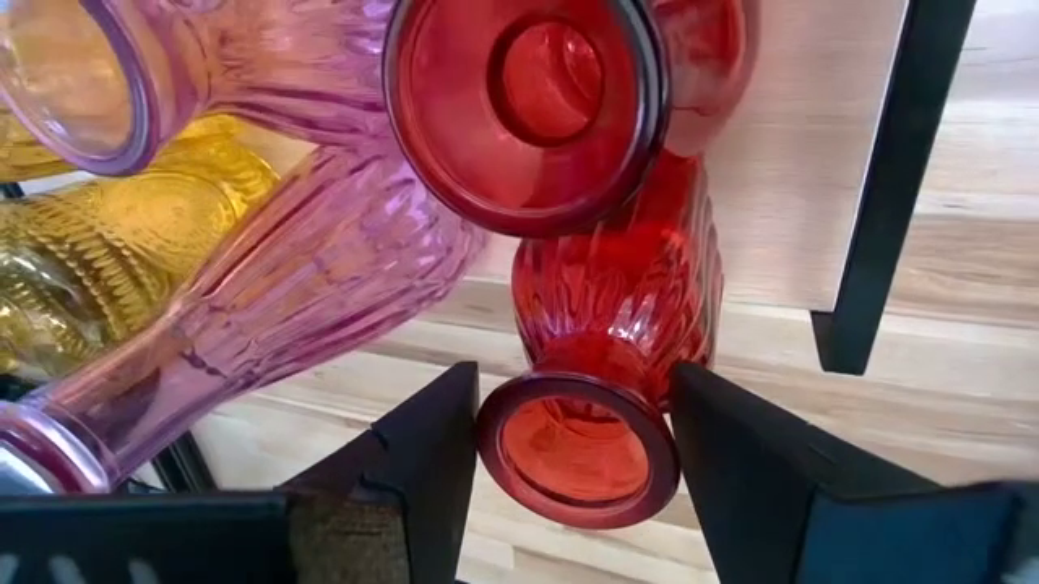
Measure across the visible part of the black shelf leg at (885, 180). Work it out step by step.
Physical span ≈ 1.2 cm
Edges: (867, 175), (918, 191)
Apparent span = √((918 - 867)² + (191 - 175)²) = 53 px
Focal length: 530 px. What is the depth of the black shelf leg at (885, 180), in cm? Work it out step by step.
Distance from the camera = focal length × physical span / apparent span = 530 × 1.2 / 53 = 12.0 cm
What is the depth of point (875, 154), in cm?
12.5
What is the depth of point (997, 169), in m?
0.264
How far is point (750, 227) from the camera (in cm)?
17.3
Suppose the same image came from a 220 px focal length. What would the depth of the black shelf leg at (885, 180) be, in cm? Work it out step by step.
Distance from the camera = focal length × physical span / apparent span = 220 × 1.2 / 53 = 5.0 cm
